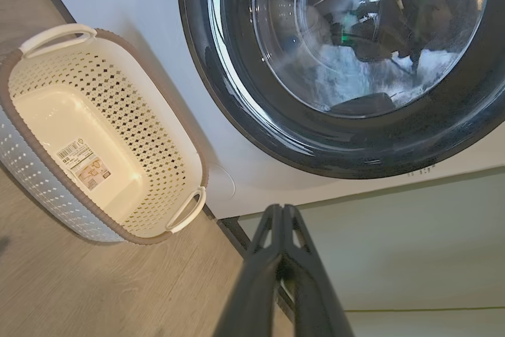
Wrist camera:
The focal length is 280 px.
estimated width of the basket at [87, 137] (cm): 29.6
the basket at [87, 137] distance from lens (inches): 19.0
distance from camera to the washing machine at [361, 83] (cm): 42.6
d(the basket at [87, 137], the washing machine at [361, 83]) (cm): 47.0
